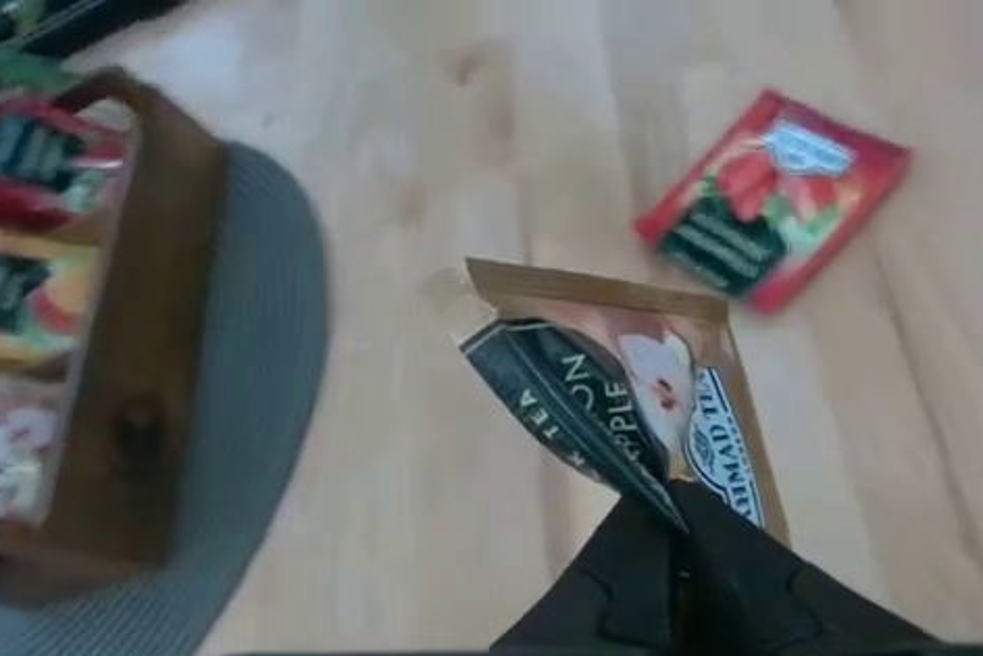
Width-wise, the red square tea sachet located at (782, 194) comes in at 7 centimeters.
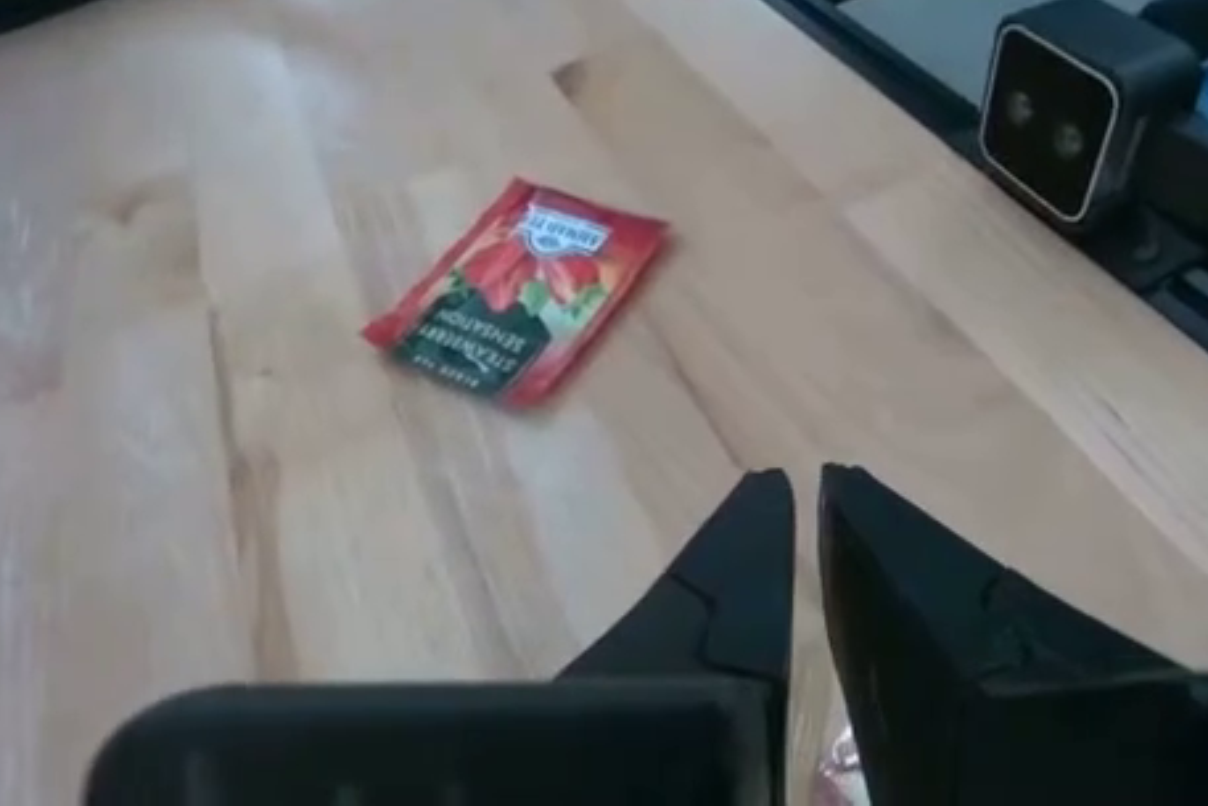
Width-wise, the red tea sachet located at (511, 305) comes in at 7 centimeters.
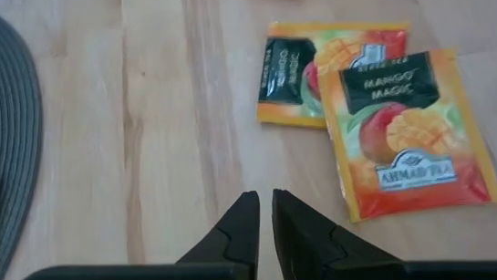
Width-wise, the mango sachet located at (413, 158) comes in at 6 centimeters.
